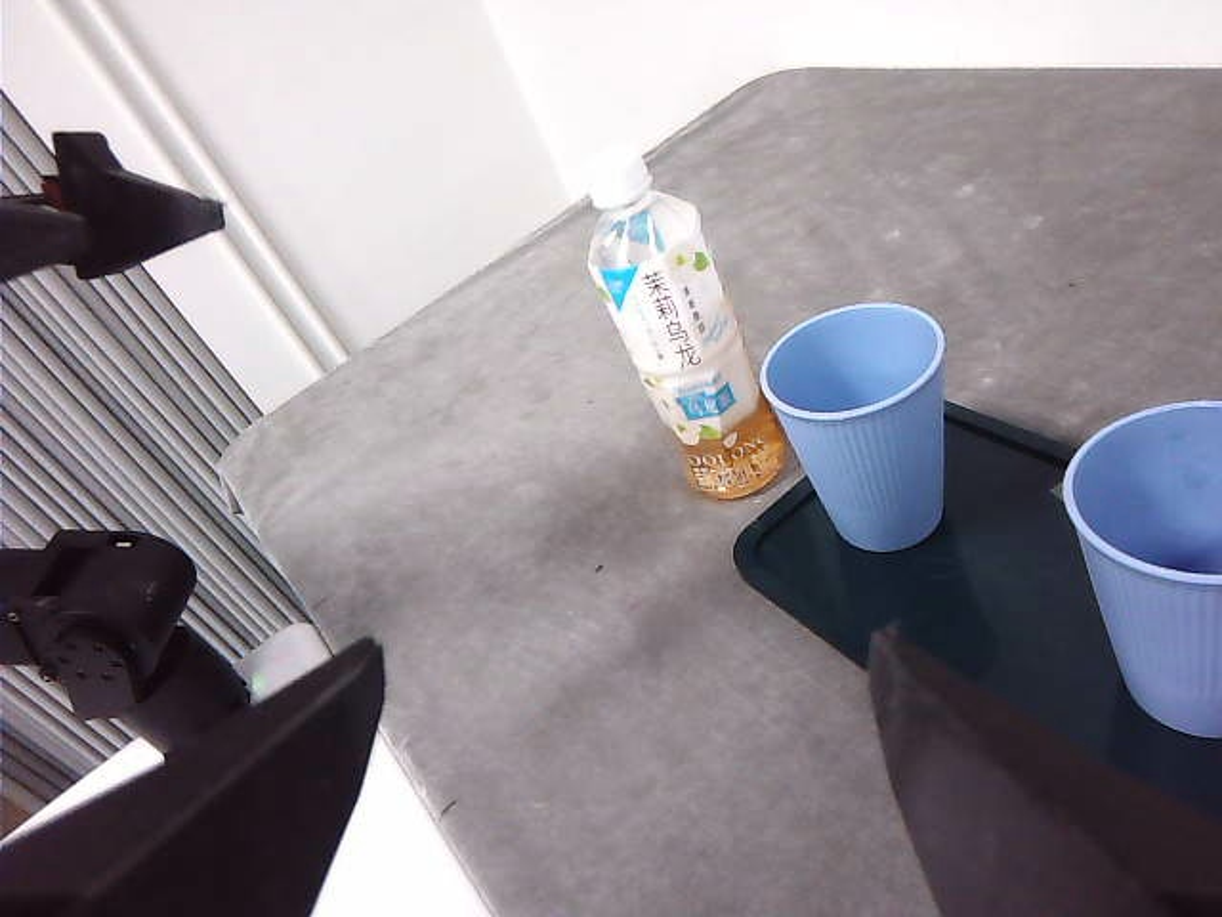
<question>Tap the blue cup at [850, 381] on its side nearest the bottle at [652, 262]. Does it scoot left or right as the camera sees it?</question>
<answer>Right.</answer>
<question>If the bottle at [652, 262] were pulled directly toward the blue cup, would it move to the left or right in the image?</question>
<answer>Right.</answer>
